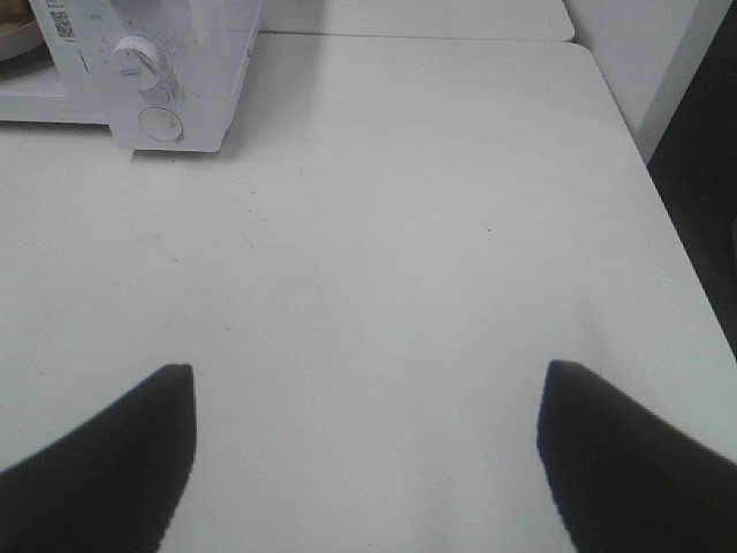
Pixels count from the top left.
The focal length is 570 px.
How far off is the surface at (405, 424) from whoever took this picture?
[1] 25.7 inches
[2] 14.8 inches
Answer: [2]
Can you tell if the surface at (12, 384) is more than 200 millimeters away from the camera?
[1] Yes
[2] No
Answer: [1]
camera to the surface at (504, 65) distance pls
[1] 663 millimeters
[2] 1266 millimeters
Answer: [1]
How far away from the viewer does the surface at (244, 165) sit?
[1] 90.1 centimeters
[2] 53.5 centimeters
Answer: [2]
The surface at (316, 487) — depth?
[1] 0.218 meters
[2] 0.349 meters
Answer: [2]
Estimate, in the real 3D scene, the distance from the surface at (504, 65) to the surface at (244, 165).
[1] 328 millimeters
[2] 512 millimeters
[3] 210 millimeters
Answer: [1]
